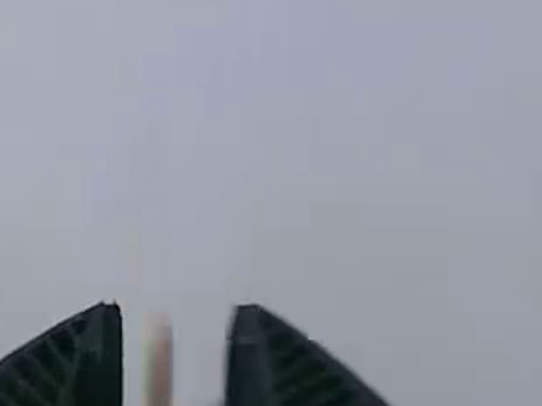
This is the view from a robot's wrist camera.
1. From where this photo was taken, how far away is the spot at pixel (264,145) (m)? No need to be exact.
About 0.42 metres
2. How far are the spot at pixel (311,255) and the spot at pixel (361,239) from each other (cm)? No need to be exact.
About 3 centimetres
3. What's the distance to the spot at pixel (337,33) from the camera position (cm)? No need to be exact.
About 41 centimetres
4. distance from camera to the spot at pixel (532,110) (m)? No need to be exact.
About 0.42 metres
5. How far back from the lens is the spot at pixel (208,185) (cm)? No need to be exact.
About 42 centimetres
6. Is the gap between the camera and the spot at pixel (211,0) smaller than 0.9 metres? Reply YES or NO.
YES
